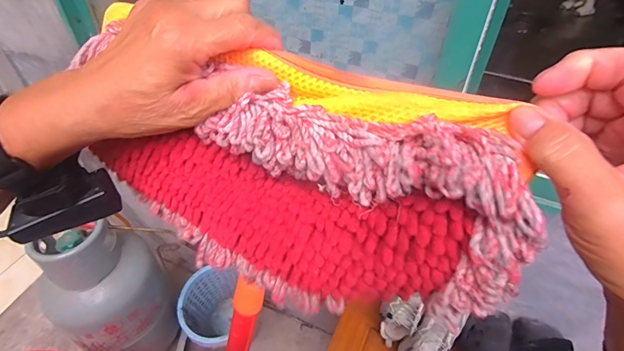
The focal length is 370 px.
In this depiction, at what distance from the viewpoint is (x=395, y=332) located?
975 millimetres

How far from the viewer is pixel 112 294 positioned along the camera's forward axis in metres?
0.970

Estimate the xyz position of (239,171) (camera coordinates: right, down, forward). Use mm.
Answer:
(-50, -3, 249)

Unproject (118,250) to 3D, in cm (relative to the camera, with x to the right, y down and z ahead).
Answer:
(-52.8, 20.4, 98.3)

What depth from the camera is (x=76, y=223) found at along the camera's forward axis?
0.263 metres

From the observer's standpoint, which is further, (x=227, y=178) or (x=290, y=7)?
(x=290, y=7)

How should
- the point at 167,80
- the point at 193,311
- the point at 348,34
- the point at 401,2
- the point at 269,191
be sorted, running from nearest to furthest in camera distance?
the point at 167,80, the point at 269,191, the point at 401,2, the point at 348,34, the point at 193,311

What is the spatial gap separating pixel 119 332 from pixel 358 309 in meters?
0.670

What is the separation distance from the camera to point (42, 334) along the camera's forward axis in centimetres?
135.7

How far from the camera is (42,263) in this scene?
824 mm

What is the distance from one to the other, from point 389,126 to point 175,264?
4.913ft

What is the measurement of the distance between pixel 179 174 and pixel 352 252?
0.449ft

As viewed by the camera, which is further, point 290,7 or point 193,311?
point 193,311

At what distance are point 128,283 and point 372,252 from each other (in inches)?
38.07

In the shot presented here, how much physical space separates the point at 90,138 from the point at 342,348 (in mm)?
936

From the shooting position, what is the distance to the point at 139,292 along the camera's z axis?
0.999 meters

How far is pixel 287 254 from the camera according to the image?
0.794 feet

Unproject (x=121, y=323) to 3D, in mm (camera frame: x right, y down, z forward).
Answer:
(-519, 403, 990)

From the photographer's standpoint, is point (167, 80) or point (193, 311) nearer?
point (167, 80)

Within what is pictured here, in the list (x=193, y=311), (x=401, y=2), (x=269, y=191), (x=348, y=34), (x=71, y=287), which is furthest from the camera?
(x=193, y=311)

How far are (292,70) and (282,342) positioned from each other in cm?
131.6

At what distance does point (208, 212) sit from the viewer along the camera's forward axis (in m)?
0.262

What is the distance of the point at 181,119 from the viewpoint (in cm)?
22.2
